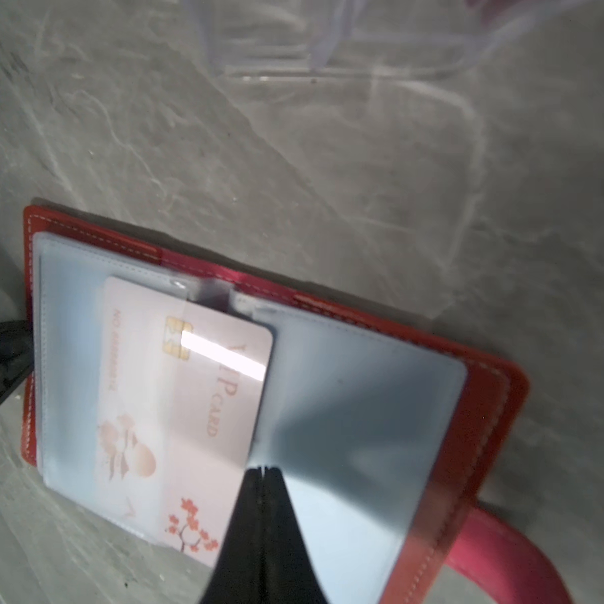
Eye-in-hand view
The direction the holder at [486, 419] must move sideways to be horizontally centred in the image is left.
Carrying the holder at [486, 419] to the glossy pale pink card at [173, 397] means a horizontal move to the left in the frame.
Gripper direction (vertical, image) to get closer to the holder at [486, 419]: up.
